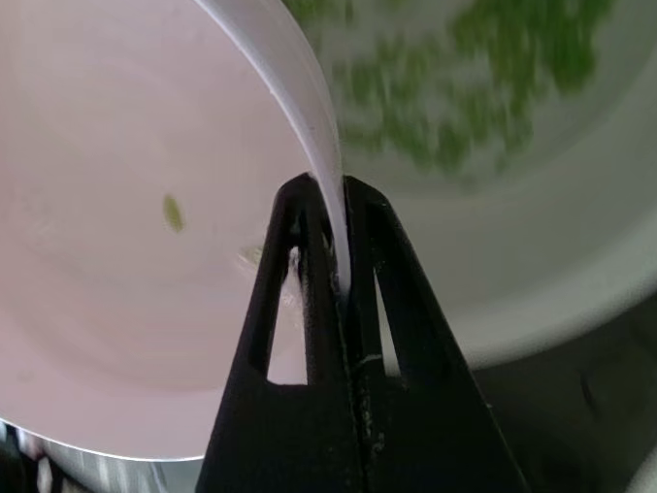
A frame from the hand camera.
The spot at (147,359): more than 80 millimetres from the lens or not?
yes
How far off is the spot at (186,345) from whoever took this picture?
It's about 164 millimetres away.
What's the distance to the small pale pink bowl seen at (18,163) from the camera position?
Roughly 164 millimetres.
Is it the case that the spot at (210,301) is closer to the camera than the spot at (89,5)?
no
